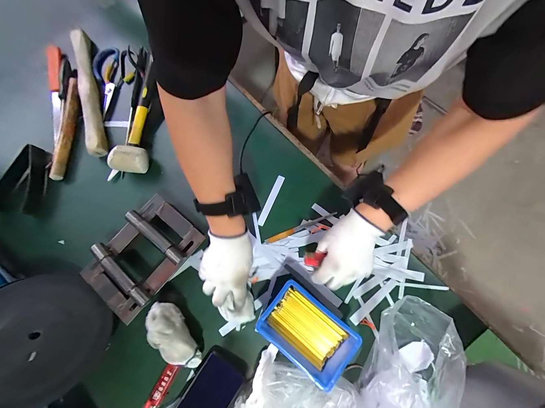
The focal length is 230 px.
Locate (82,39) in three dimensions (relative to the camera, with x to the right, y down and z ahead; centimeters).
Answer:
(-49.2, -42.7, 60.7)

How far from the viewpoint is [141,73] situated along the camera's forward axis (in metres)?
0.571

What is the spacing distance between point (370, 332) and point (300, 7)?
0.478m

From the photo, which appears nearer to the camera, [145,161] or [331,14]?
[331,14]

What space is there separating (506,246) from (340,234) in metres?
1.432

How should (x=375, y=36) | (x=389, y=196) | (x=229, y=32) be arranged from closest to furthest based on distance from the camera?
(x=375, y=36) → (x=229, y=32) → (x=389, y=196)

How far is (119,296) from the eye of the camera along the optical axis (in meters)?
0.415

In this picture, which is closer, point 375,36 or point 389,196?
point 375,36

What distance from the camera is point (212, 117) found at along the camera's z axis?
0.933 feet

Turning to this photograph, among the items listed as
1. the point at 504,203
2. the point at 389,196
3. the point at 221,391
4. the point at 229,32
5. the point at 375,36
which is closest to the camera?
the point at 375,36

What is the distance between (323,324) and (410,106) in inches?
19.45

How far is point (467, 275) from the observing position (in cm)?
119.1

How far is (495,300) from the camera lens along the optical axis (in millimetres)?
1153

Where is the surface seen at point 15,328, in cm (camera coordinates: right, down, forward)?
(-39.3, 19.0, 35.8)

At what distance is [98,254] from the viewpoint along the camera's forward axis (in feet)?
1.360

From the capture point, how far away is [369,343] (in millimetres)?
409

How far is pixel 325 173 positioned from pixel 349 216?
0.549 feet

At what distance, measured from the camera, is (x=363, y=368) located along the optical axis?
0.392m

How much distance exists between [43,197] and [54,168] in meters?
0.071

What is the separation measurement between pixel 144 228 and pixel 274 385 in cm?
34.6

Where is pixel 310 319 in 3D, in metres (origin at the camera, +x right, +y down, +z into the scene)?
(0.066, 0.203, 0.411)

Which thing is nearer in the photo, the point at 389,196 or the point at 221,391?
the point at 389,196

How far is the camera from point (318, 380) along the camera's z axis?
0.365 metres
